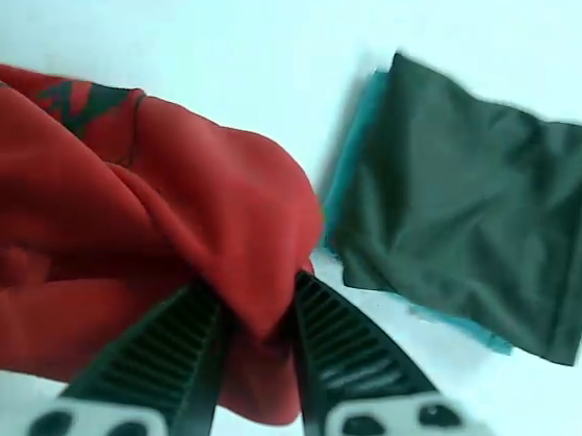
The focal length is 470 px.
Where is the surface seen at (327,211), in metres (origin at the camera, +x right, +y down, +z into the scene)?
(0.024, -0.004, 0.305)

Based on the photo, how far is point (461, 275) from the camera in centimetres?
29.0

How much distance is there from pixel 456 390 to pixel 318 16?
28.0cm

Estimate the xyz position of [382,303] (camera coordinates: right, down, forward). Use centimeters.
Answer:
(6.3, 5.8, 32.4)

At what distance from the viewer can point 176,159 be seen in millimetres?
124

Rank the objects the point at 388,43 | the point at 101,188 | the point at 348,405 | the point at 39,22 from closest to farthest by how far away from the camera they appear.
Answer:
the point at 348,405 → the point at 101,188 → the point at 39,22 → the point at 388,43

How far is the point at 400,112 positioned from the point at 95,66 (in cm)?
19.7

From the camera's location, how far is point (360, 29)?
340 mm

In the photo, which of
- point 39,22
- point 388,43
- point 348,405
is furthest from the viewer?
point 388,43

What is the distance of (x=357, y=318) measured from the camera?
0.105 meters

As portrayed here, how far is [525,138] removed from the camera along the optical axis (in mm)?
312

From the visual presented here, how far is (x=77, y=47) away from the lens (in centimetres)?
29.9

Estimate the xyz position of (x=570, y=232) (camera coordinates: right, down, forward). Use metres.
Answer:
(0.178, 0.009, 0.303)

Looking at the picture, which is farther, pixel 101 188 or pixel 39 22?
pixel 39 22

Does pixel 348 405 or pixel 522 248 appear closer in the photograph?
pixel 348 405

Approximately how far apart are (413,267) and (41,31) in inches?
10.83

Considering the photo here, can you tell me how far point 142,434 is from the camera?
72mm

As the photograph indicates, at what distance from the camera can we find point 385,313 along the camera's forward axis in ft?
1.062

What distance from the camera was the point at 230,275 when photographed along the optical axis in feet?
0.378

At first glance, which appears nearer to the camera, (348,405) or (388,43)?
(348,405)

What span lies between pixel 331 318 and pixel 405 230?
0.182 meters

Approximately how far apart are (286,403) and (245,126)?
0.724ft

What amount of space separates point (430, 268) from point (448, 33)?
7.35 inches
